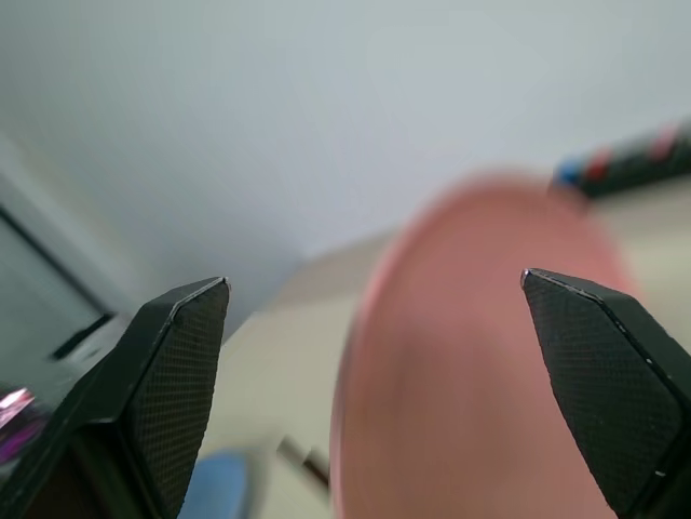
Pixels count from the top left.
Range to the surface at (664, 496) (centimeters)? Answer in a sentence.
From the lens, the surface at (664, 496) is about 6.3 cm away.
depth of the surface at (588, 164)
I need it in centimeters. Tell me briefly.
The surface at (588, 164) is at a depth of 50.6 cm.
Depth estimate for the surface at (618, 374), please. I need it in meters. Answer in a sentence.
The camera is separated from the surface at (618, 374) by 0.068 m.
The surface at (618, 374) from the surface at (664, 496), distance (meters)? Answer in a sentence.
The actual distance between the surface at (618, 374) and the surface at (664, 496) is close to 0.018 m.
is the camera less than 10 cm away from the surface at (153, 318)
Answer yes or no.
yes
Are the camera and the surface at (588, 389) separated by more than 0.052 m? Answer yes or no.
yes
